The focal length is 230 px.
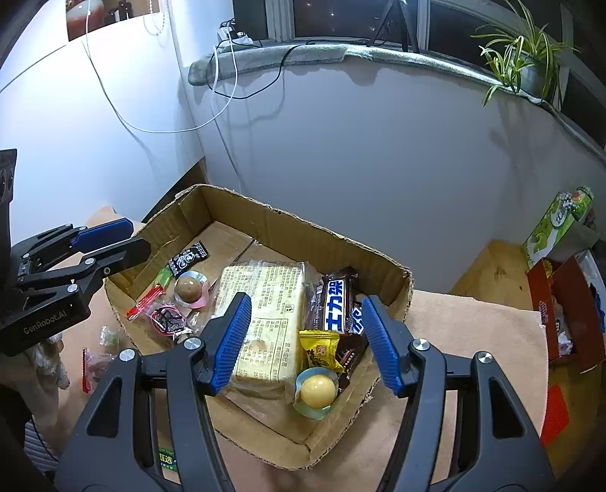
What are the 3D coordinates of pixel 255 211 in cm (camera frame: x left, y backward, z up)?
(5.1, -23.7, 2.9)

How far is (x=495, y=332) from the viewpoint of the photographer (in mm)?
177

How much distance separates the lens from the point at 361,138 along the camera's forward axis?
1.656ft

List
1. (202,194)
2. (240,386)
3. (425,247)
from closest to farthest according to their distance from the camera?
(240,386), (202,194), (425,247)

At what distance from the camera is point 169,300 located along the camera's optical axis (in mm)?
201

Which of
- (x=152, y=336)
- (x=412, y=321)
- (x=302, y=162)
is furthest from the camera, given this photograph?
(x=302, y=162)

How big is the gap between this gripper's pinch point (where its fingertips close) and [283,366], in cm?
6.1

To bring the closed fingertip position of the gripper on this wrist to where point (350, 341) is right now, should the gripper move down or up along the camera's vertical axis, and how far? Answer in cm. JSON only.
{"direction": "down", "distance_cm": 3.7}

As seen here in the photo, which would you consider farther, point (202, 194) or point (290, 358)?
point (202, 194)

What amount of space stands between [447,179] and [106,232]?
64.5cm

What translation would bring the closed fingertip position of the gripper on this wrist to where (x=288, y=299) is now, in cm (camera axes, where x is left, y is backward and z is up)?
(1.4, -4.7, -1.0)

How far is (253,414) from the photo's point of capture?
0.496ft

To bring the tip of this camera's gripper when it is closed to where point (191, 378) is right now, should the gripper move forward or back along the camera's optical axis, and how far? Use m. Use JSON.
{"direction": "back", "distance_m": 0.072}

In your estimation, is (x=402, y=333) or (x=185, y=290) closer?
(x=402, y=333)

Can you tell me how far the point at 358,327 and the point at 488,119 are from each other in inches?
20.53

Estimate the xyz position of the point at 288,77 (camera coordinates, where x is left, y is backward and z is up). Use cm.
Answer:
(3.7, -44.2, 37.2)

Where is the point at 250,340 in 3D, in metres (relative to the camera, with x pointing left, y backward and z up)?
(0.041, -0.163, -0.077)

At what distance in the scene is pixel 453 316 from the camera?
199 millimetres

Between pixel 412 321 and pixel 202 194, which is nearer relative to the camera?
pixel 412 321

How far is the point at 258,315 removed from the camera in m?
0.174

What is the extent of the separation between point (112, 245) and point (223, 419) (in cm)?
16.4

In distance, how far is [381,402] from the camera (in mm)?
157

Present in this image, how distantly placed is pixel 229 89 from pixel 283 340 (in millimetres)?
601

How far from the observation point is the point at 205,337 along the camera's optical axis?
8.1 cm

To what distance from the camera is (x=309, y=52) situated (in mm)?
379

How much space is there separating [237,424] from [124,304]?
0.160 metres

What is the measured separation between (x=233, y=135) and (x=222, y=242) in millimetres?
468
